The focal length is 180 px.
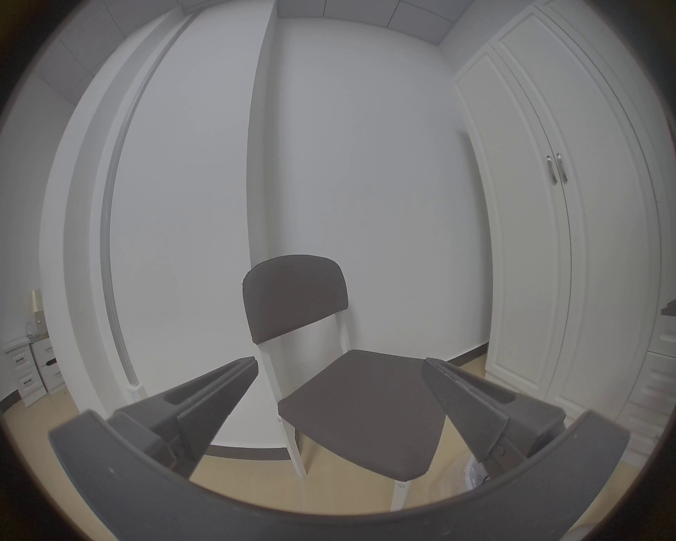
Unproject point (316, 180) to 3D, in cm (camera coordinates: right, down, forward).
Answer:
(-10.0, -41.4, 77.6)

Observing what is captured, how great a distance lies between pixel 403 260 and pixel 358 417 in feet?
2.33

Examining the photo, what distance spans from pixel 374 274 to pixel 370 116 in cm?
86.9

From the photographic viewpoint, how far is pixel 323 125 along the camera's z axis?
76.7 cm

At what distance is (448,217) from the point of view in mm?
913

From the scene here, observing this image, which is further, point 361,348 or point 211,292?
point 361,348

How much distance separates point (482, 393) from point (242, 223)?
0.57 metres

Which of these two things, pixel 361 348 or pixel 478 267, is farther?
pixel 478 267

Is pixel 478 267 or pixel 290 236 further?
pixel 478 267

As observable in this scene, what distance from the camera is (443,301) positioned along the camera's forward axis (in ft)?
3.04

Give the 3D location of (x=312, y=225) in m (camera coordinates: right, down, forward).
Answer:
(-0.114, -0.202, 0.782)

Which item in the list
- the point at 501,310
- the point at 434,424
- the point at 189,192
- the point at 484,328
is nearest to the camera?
the point at 434,424

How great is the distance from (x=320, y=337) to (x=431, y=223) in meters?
0.81

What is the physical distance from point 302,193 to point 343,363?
0.70 meters

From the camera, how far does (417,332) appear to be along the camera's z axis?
2.961 ft

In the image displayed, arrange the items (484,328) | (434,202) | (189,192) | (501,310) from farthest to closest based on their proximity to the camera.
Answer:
(484,328)
(434,202)
(501,310)
(189,192)

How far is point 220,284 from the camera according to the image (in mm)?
471

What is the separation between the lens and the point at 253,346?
494mm

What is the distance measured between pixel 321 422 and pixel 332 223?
0.72 m

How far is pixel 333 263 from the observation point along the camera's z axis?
25.52 inches

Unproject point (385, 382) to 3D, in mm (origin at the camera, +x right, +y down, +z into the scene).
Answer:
(129, 303, 440)

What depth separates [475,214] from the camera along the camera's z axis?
0.96m

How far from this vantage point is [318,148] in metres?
0.77
